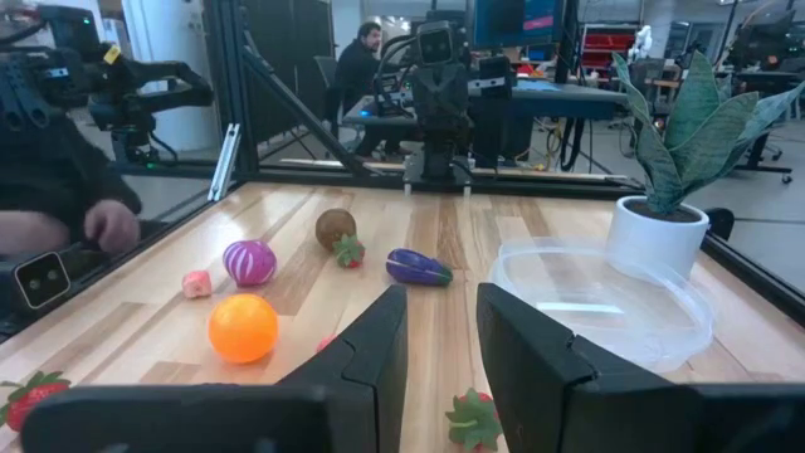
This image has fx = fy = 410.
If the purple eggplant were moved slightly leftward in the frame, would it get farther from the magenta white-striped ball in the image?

No.

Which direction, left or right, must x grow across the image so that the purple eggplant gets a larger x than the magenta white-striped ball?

Right.

